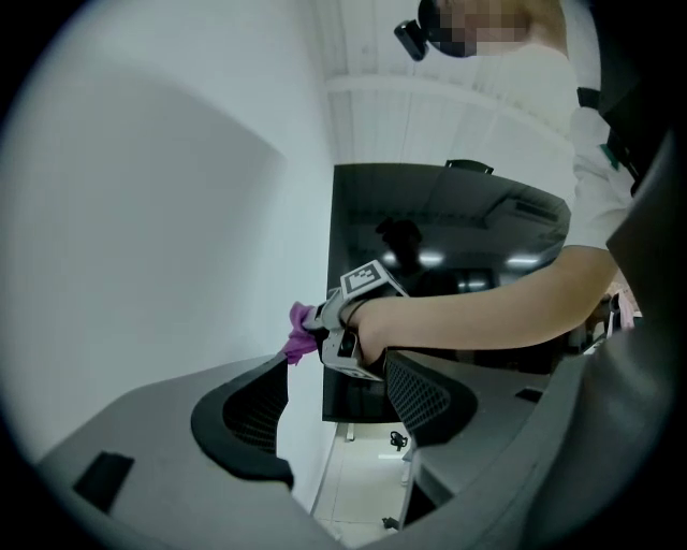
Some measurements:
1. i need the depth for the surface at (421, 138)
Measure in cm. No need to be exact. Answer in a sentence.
From where the picture was taken, the surface at (421, 138) is about 128 cm away.
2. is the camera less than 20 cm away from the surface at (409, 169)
No.
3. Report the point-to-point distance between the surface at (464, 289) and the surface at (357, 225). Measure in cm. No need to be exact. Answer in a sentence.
The distance from the surface at (464, 289) to the surface at (357, 225) is 29 cm.
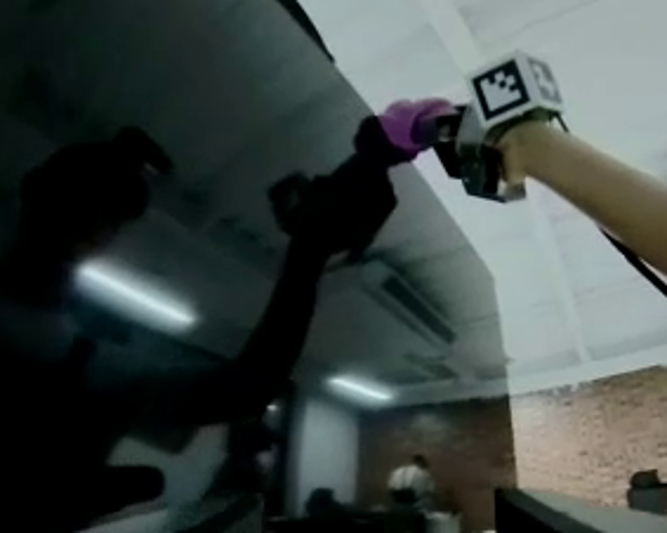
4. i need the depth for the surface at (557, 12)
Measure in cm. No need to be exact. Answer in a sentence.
From where the picture was taken, the surface at (557, 12) is about 119 cm away.
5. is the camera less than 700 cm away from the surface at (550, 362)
Yes.
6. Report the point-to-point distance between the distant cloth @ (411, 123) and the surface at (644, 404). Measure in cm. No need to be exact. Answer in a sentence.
The distance from the distant cloth @ (411, 123) to the surface at (644, 404) is 481 cm.
